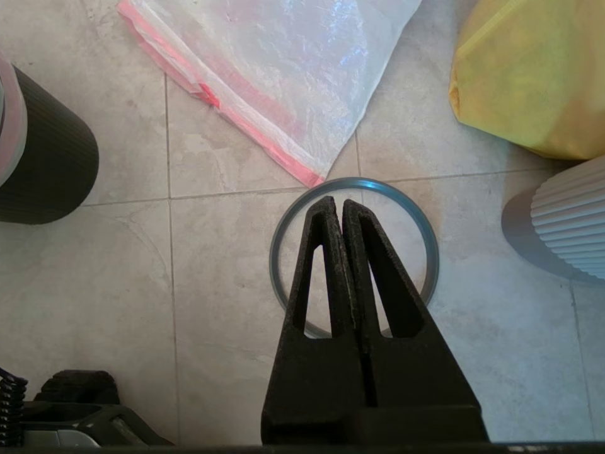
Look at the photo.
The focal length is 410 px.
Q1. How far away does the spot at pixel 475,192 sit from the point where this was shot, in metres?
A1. 0.619 meters

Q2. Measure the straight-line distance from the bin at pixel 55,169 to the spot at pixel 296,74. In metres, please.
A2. 0.374 meters

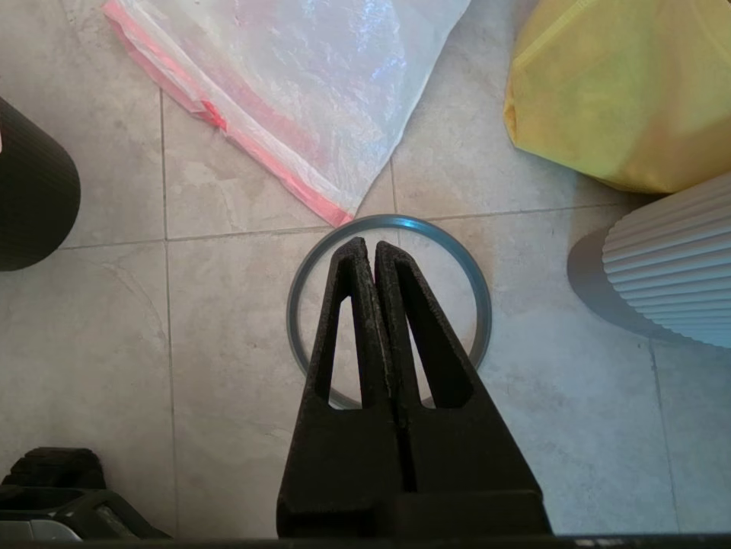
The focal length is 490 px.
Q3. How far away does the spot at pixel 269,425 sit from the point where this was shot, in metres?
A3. 0.601 meters

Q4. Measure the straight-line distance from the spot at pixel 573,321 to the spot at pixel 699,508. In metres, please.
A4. 0.273 meters

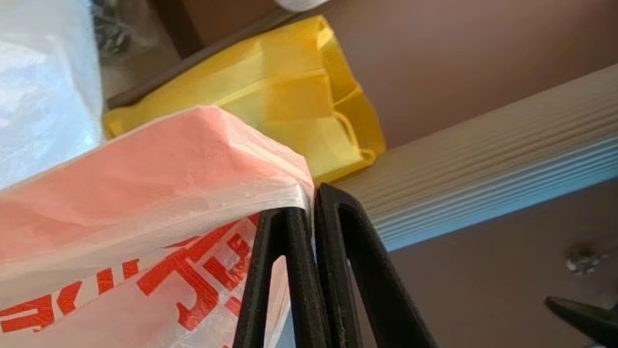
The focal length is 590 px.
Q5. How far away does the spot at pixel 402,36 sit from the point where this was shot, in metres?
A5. 0.996 meters

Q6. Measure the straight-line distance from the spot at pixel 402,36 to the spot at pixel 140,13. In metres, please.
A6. 0.414 meters

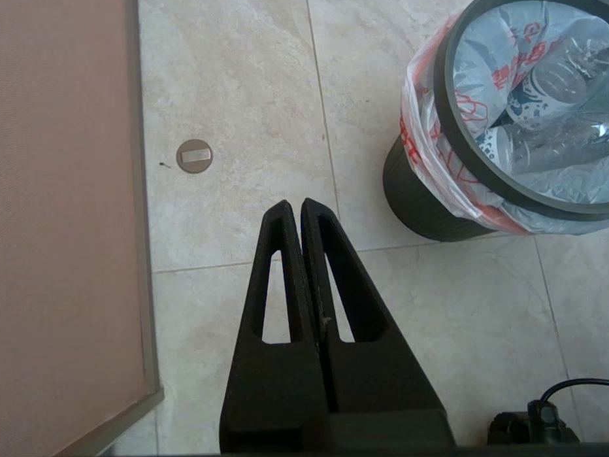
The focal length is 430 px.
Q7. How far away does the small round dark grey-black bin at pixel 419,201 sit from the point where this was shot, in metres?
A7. 0.592 meters

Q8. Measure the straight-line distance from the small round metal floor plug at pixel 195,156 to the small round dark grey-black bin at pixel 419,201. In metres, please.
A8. 0.357 meters

